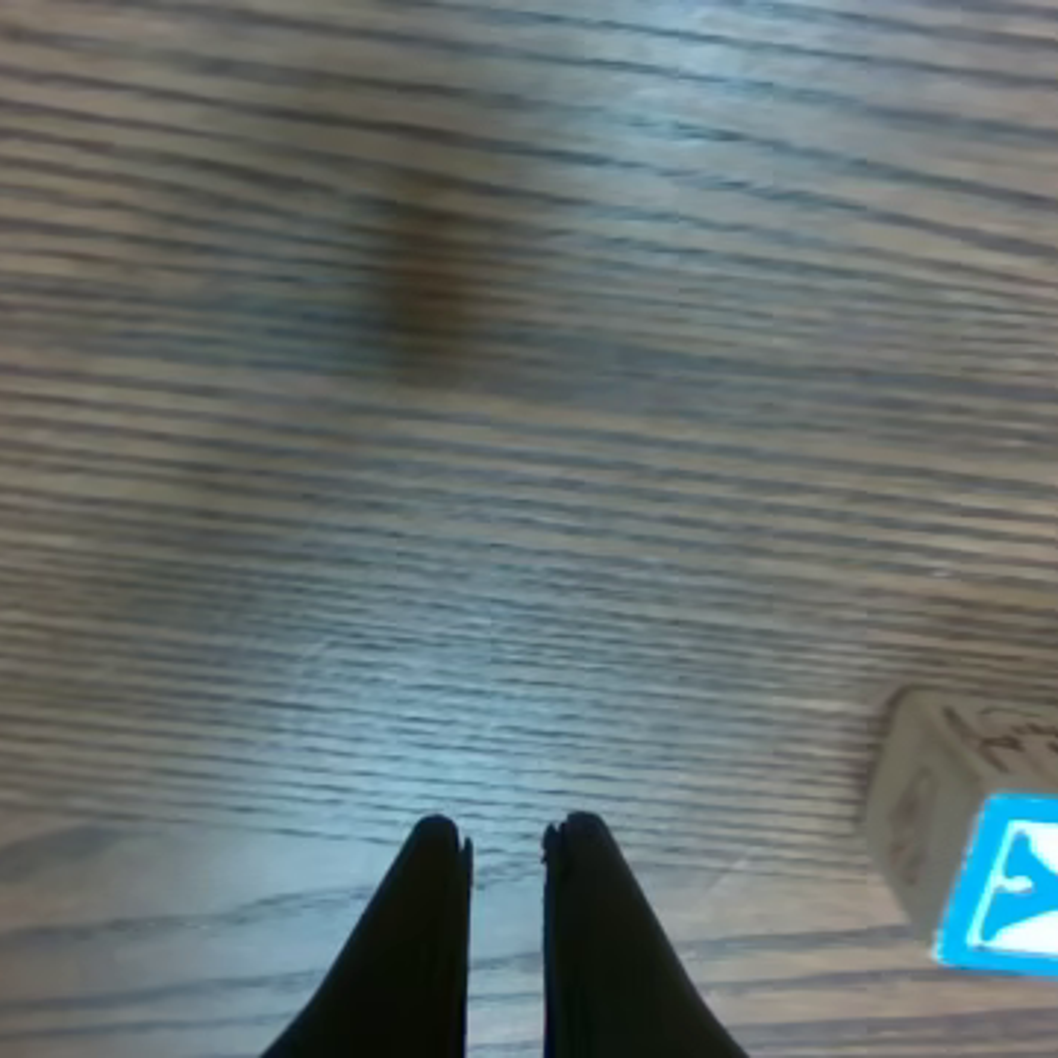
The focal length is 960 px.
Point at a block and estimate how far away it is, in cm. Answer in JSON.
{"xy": [1030, 836], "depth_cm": 13.1}
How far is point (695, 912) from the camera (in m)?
0.171
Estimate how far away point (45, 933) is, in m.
0.170
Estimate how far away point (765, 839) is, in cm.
16.6
